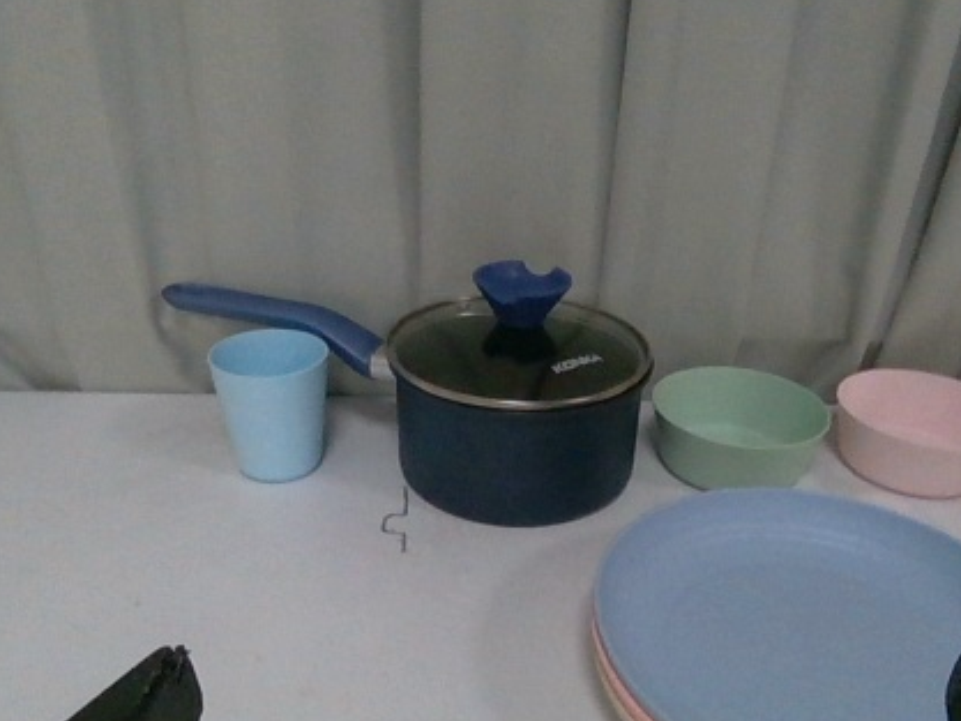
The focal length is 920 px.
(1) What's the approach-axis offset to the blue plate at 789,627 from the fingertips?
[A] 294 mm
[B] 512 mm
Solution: A
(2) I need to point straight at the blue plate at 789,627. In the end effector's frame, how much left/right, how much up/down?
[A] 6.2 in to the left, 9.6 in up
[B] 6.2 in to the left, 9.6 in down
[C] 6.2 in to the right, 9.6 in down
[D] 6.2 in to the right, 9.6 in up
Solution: C
